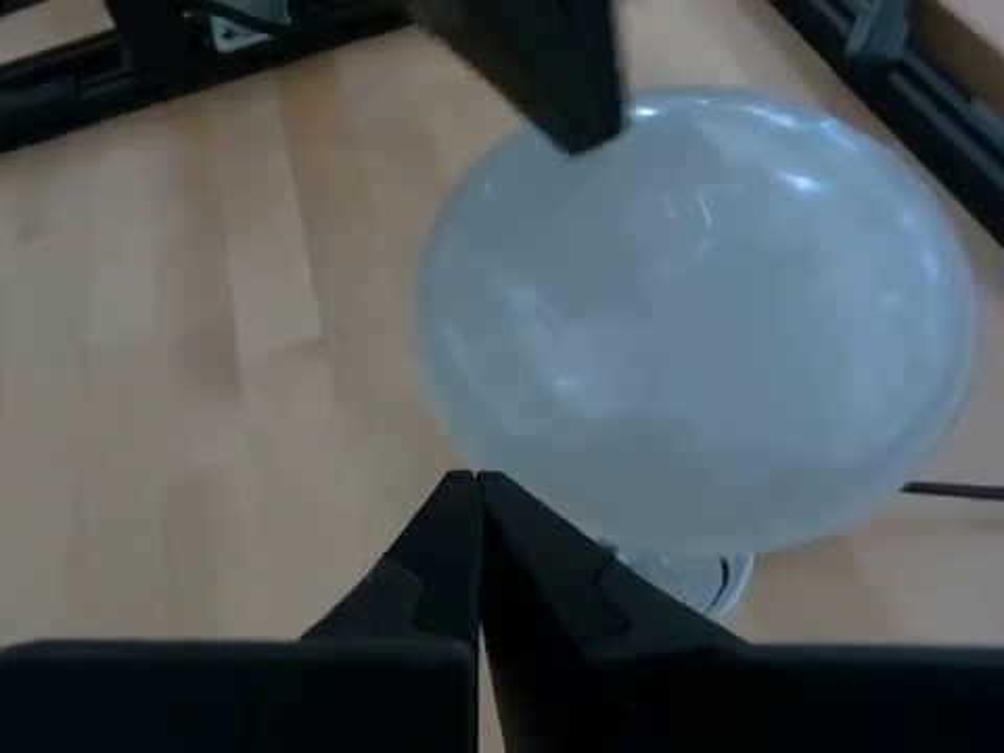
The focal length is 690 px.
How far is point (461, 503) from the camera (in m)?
0.092
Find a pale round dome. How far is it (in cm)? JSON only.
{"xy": [697, 304], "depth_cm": 12.4}
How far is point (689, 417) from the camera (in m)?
0.121
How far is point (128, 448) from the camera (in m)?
0.320
